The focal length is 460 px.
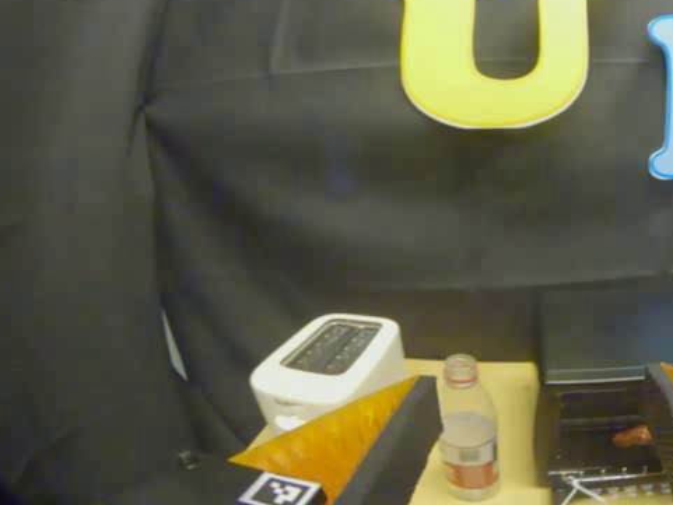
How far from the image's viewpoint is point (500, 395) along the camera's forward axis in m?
0.65

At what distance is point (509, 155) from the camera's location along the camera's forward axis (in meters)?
0.64

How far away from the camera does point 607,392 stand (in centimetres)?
35.6

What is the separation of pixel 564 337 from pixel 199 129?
0.76 metres

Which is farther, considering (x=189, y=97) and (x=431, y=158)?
(x=189, y=97)

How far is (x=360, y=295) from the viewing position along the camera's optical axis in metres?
0.82

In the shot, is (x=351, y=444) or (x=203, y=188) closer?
(x=351, y=444)

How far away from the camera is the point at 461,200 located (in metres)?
0.70

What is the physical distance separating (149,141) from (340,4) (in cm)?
52.2

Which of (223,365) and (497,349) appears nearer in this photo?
(497,349)

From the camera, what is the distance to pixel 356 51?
69.1 cm

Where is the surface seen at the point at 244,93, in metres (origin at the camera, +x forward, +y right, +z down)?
(0.786, -0.194, -0.316)

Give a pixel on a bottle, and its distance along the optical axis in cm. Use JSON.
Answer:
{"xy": [466, 428], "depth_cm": 40.4}

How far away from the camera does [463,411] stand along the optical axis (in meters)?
0.40

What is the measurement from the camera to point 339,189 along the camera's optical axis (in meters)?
0.77

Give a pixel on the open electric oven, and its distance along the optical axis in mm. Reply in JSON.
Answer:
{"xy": [666, 350], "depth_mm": 356}

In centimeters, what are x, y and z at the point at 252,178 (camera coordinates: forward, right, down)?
(82.6, -16.3, -14.6)

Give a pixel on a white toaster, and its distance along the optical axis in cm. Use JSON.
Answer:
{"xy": [325, 360], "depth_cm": 53.5}

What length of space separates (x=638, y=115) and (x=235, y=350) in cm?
97.6

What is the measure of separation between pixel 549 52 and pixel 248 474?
2.352 feet
